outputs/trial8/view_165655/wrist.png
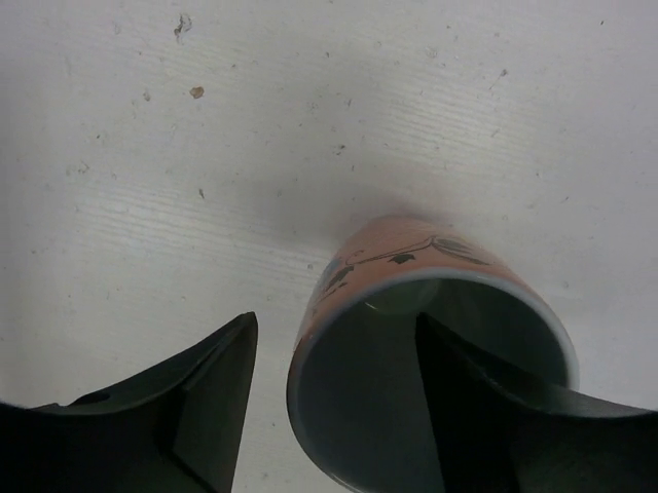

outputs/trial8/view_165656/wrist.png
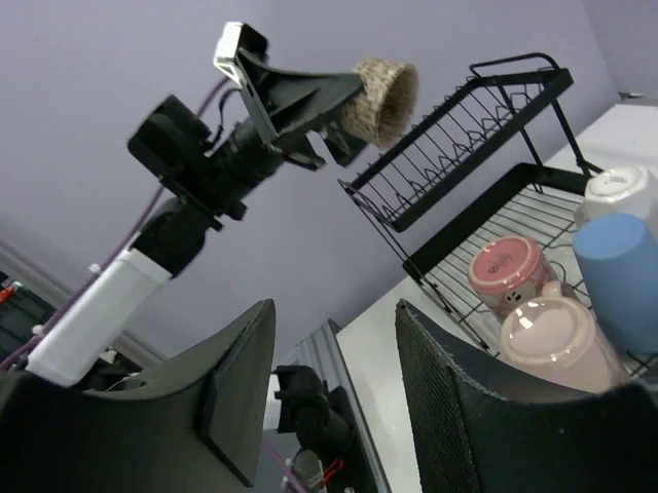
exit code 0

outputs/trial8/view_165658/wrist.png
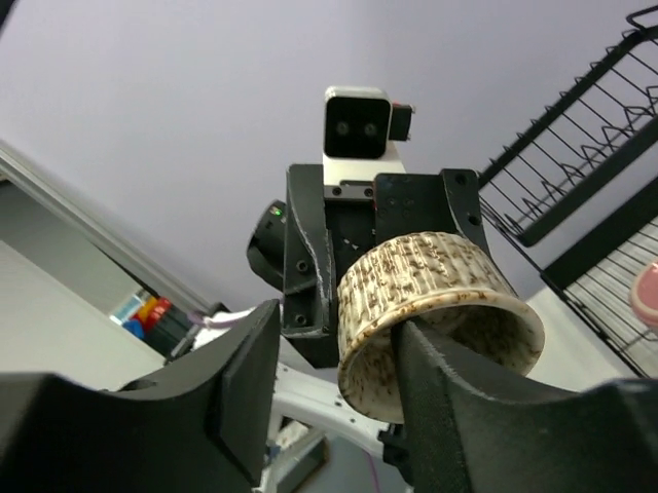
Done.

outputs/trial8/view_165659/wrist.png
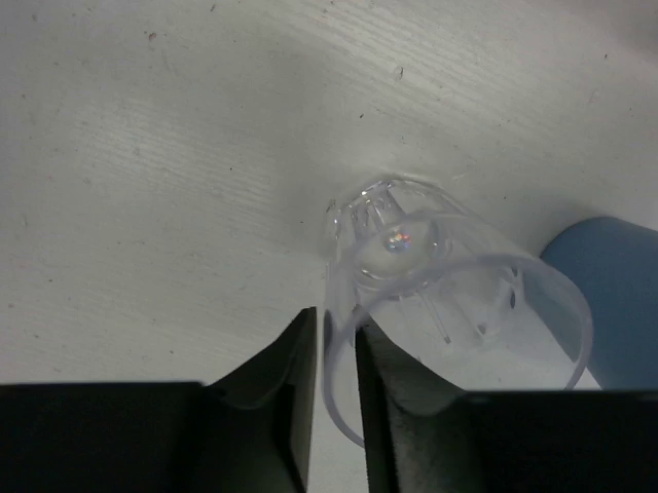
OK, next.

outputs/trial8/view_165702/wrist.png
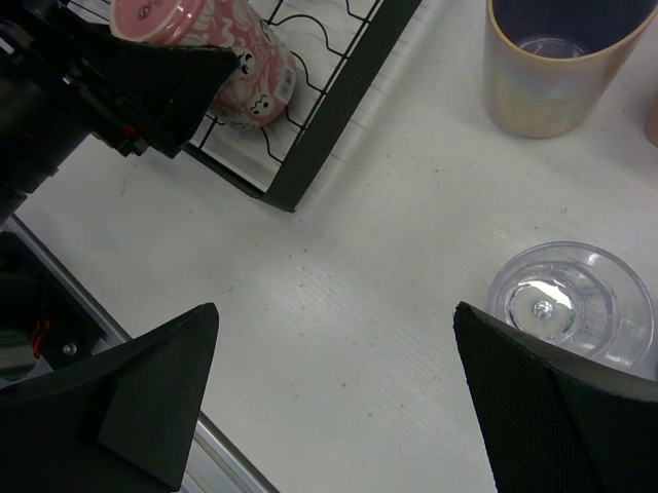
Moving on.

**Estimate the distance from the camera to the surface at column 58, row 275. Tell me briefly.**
460 mm from the camera.

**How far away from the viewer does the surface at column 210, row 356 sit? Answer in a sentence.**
The depth is 141 mm.

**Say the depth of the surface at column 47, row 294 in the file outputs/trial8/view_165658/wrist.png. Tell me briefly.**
2889 mm, roughly.

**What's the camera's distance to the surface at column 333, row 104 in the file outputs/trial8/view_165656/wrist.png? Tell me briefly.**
Maybe 324 mm.

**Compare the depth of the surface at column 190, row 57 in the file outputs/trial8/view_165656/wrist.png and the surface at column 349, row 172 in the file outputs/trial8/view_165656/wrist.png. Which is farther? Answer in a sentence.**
That's the surface at column 349, row 172 in the file outputs/trial8/view_165656/wrist.png.

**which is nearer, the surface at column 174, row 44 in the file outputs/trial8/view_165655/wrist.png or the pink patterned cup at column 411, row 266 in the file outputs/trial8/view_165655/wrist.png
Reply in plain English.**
Should be the pink patterned cup at column 411, row 266 in the file outputs/trial8/view_165655/wrist.png.

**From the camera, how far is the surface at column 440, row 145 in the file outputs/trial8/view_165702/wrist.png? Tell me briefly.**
Roughly 339 mm.

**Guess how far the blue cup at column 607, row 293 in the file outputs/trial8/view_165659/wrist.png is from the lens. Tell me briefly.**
Roughly 160 mm.

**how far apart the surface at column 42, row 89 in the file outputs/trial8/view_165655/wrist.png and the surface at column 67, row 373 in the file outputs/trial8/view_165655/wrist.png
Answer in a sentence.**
I'd say 160 mm.

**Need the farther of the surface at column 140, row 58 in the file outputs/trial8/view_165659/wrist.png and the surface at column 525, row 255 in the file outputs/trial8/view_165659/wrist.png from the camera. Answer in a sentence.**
The surface at column 525, row 255 in the file outputs/trial8/view_165659/wrist.png is more distant.

